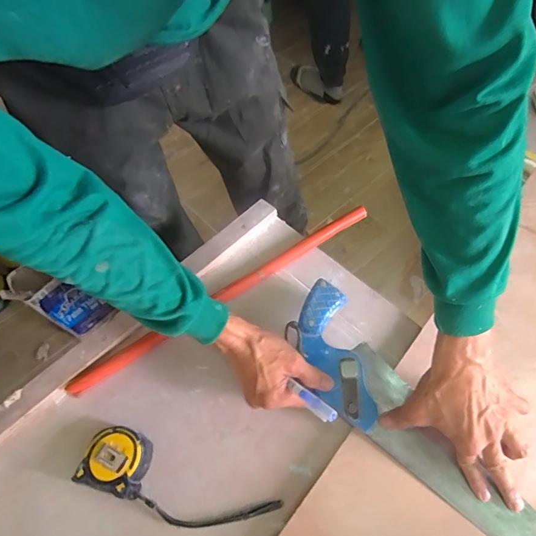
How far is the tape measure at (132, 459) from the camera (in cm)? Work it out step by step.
Edges: (97, 432), (274, 511)
True size ~ 20.8 cm
Size in pixels = sqrt((274 - 97)**2 + (511 - 432)**2) = 194 px
Focal length ~ 400 px
Depth = focal length * true size / size in pixels = 400 * 20.8 / 194 = 42.9 cm
